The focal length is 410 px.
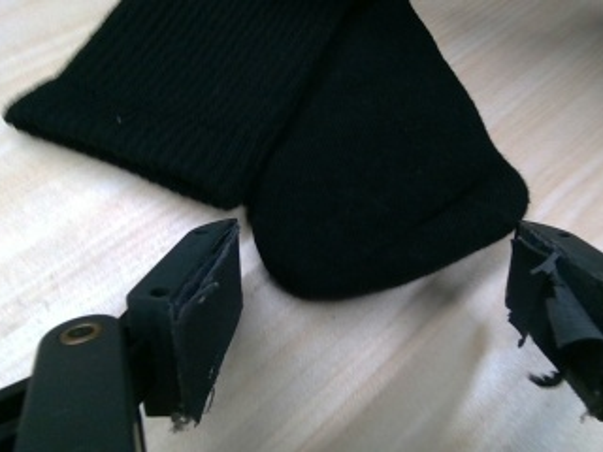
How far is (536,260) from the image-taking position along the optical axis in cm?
8.0

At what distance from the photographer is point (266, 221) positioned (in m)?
0.116

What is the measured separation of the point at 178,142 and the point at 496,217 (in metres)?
0.094

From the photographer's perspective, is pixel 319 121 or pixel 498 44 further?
pixel 498 44

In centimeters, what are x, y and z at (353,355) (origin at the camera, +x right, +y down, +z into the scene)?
(1.3, 3.3, 10.4)

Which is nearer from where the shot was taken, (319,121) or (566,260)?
(566,260)

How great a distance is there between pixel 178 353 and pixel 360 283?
0.055 m

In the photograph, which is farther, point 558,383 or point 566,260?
point 558,383

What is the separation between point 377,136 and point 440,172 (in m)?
0.022

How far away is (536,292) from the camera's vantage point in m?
0.080

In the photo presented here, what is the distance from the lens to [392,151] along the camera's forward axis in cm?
12.5

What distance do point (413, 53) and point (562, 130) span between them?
0.197 ft

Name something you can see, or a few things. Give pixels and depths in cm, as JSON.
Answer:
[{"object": "folded sock", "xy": [383, 177], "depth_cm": 12.1}]

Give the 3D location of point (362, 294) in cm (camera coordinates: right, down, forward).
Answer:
(1.7, 1.9, 11.0)

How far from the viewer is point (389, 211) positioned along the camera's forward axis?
11.6cm

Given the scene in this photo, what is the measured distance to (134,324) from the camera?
0.217ft

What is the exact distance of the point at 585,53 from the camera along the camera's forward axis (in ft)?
0.505

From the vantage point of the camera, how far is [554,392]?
100 mm
